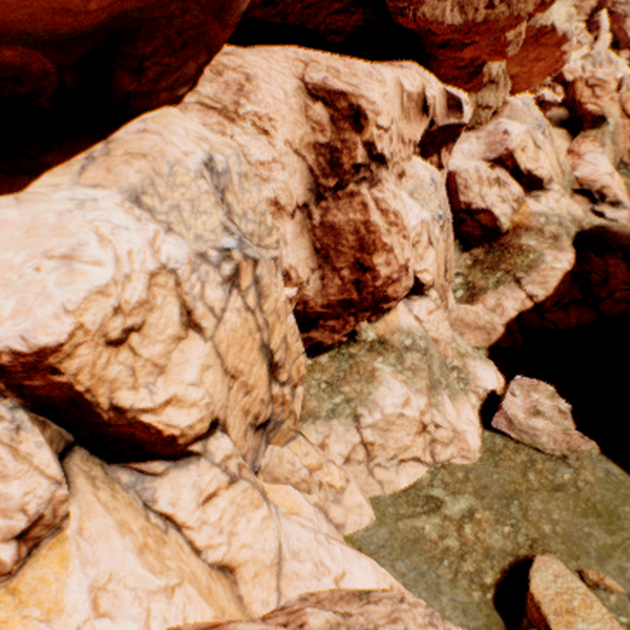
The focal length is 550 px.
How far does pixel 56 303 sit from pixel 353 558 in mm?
7521

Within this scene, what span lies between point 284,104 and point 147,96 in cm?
353

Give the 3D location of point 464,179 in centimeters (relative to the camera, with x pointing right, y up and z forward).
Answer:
(755, 669, 2739)

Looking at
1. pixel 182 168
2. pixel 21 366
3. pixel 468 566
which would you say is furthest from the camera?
pixel 468 566

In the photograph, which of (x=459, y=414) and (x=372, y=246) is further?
(x=459, y=414)

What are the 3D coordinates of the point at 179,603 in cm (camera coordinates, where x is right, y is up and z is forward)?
(-192, -416, 797)

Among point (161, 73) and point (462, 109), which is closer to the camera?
point (161, 73)

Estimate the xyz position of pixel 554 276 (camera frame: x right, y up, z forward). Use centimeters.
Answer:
(1114, 177, 2464)

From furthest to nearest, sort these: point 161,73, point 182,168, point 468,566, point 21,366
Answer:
point 468,566 → point 161,73 → point 182,168 → point 21,366

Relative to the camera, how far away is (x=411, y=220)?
17843 millimetres

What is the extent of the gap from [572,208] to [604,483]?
18.2 meters

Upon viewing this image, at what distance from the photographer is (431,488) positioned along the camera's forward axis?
51.4 ft

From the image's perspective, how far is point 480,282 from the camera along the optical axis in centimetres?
2579

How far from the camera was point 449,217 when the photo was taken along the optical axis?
64.9 feet

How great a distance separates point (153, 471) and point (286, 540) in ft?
9.68

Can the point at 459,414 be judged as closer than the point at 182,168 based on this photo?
No

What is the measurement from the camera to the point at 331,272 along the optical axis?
15.5 m

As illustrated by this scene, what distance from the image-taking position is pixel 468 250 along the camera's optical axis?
93.4 ft

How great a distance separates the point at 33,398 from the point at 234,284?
3.63 meters

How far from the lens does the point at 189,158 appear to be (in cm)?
1052

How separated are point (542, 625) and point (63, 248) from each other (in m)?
11.4

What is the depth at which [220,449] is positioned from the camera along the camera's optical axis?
32.5ft

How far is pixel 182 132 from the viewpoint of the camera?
11284mm
